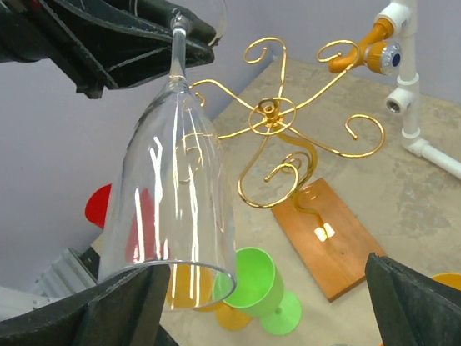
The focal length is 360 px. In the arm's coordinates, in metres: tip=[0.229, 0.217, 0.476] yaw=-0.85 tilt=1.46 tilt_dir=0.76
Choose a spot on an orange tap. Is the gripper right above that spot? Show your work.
Orange tap: at (382, 30)
Going straight down, the gripper lands: below the picture
Gap right in the picture ~ 0.117 m
Gap up in the picture ~ 0.395 m
Picture right, in the arm's axes = (cos(yaw), sin(yaw)) = (cos(-0.85), sin(-0.85)) = (0.660, -0.751)
Picture up, in the arm's axes = (-sin(yaw), cos(yaw)) = (0.751, 0.660)
Move = gap right * picture right + gap up * picture up = 0.117 * (0.660, -0.751) + 0.395 * (0.751, 0.660) = (0.374, 0.173) m
Target = tip + move = (0.229, 0.217) + (0.374, 0.173) = (0.603, 0.390) m
Length of the move = sqrt(0.374**2 + 0.173**2) = 0.412 m
Lined up (within 0.02 m)? 0.412 >= 0.02, so no
